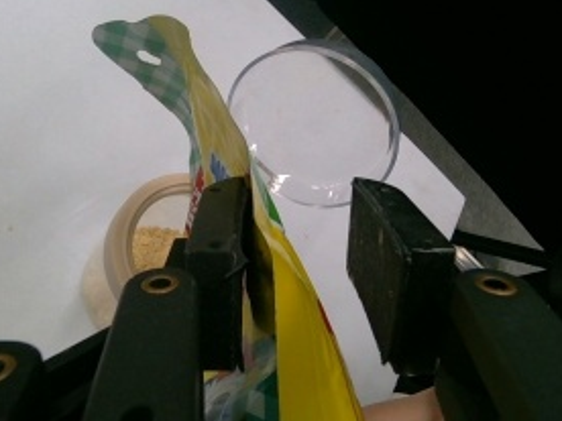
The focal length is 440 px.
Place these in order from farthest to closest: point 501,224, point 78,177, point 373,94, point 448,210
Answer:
point 501,224
point 448,210
point 78,177
point 373,94

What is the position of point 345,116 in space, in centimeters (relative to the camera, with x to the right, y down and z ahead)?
(2.8, -4.1, 19.6)

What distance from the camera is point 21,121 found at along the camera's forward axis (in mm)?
275

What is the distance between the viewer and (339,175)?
0.697 ft

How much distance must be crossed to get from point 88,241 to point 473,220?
1.534m

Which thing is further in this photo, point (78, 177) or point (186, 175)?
point (78, 177)

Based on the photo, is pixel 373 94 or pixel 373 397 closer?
pixel 373 94

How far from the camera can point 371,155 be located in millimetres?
198

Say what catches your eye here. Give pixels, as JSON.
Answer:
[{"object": "tan bowl", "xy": [137, 232]}]

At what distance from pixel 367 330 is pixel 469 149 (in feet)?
3.630

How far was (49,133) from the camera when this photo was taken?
282 mm

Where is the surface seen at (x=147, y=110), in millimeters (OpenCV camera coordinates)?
(-100, -75, 326)

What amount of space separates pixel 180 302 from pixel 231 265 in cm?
1.2

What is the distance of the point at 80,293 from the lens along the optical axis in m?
0.260

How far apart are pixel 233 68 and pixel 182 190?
20.2 centimetres

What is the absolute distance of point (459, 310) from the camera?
73 mm

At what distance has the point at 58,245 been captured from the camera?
10.32 inches

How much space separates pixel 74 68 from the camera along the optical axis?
1.006 feet
